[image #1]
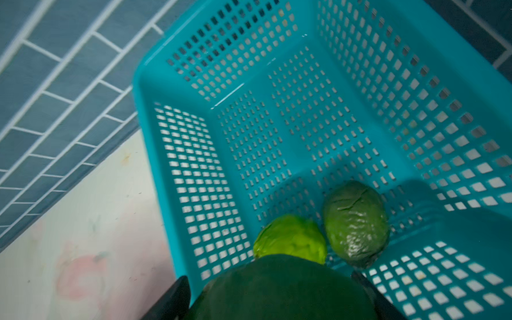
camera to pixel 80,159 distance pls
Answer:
45.6 cm.
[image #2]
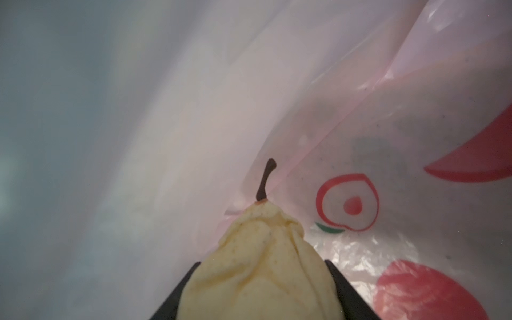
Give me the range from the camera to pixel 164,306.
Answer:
6.6 cm.
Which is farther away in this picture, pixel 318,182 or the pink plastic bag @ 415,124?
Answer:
Pixel 318,182.
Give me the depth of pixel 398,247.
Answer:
13.2 cm.
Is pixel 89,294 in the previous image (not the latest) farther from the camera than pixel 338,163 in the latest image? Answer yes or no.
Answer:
Yes.
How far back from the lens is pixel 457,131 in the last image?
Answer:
11.9 cm.
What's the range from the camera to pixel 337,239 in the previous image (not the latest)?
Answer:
16.7 cm.
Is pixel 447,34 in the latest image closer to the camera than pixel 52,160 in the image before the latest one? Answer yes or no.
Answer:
Yes.
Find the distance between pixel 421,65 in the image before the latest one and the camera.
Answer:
14.3 cm.
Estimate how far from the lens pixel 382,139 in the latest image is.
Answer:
14.2 cm.
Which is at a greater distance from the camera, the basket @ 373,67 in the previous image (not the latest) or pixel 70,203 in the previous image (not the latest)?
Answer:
Pixel 70,203 in the previous image (not the latest).
